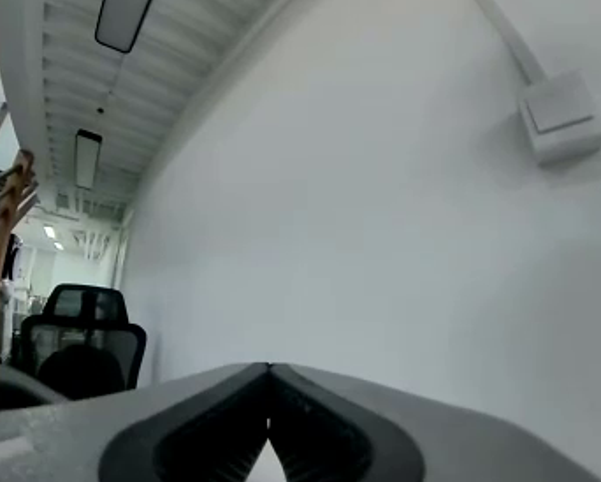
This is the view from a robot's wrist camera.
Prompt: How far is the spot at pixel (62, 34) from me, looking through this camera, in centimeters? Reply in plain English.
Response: In this image, the depth of the spot at pixel (62, 34) is roughly 96.7 centimeters.

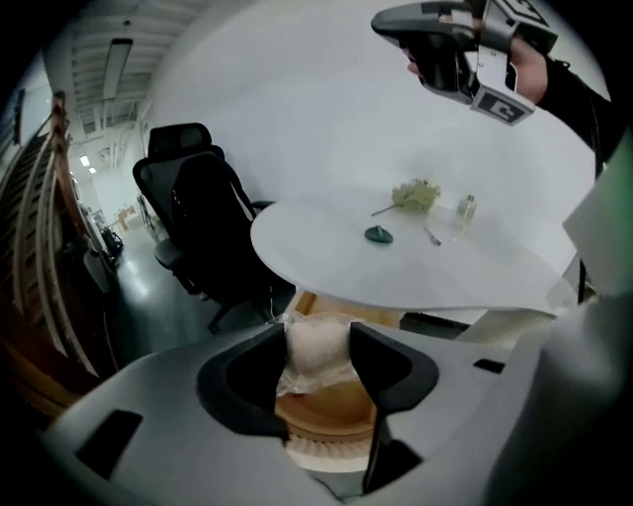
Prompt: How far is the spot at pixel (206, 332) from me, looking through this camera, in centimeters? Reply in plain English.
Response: In this image, the depth of the spot at pixel (206, 332) is roughly 79.3 centimeters.

